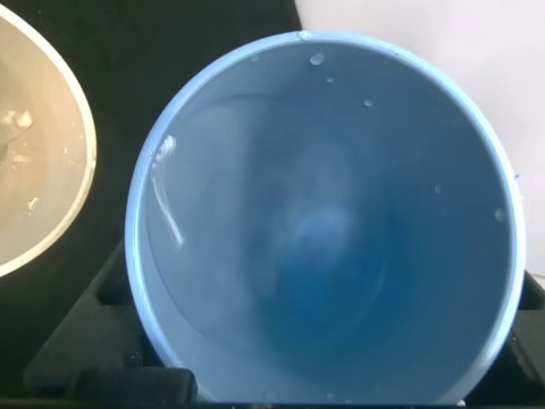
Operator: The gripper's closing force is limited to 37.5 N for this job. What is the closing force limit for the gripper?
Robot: 37.5 N
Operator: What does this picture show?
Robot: It shows a close view down into a blue cup, with part of a pale beige round container to its left.
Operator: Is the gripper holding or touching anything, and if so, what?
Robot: The black gripper parts sit around the blue cup and seem to be holding it.
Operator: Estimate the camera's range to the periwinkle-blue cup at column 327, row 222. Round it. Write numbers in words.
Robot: Twelve centimetres
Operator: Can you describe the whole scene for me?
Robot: A blue cup with droplets on its inner wall fills most of the view, seen from above, with black gripper parts near its lower sides. Part of a pale beige round container shows at the left edge. The background is black on the left and whitish at the upper right.
